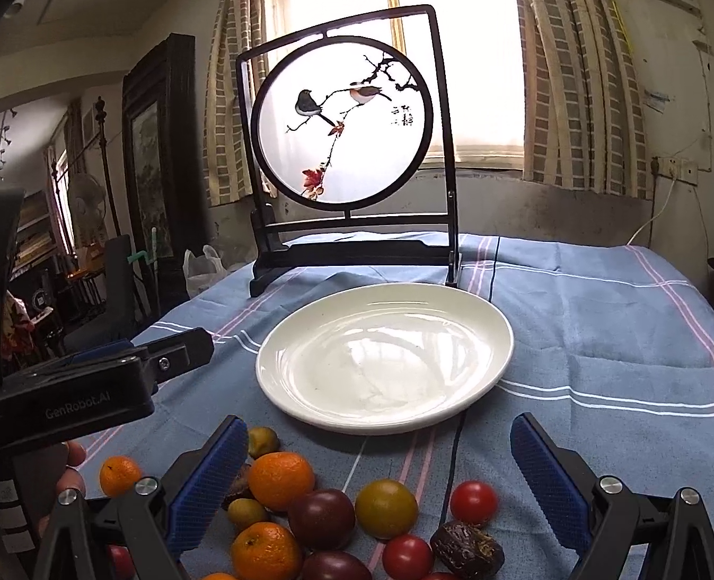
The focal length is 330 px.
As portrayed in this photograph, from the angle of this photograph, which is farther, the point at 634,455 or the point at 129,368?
the point at 634,455

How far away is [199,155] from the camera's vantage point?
146.6 centimetres

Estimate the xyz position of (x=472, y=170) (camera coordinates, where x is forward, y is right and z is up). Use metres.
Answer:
(1.043, 0.393, 0.429)

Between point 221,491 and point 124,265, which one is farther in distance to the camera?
point 124,265

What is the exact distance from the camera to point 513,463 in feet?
0.615

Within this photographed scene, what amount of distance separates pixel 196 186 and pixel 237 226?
337 mm

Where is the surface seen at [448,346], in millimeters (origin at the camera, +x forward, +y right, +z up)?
(328, 95, -58)

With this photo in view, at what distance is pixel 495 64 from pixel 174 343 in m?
1.268

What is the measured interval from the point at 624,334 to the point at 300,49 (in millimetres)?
627

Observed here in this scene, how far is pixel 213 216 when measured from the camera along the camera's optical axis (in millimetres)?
1602

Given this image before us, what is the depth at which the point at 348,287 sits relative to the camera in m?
0.523

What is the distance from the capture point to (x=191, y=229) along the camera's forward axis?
151.8cm

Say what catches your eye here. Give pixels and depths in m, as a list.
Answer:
- blue striped cloth (618, 387): 0.227 m
- white plate (484, 382): 0.230 m
- wrinkled brown date (466, 545): 0.116 m
- bird-painted table screen (345, 123): 0.466 m

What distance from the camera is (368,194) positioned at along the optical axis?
1.652 feet

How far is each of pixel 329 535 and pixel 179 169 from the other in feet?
5.519

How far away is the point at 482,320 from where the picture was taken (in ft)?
1.100

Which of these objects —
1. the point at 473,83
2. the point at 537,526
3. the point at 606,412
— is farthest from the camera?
the point at 473,83

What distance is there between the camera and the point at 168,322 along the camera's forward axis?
0.487m
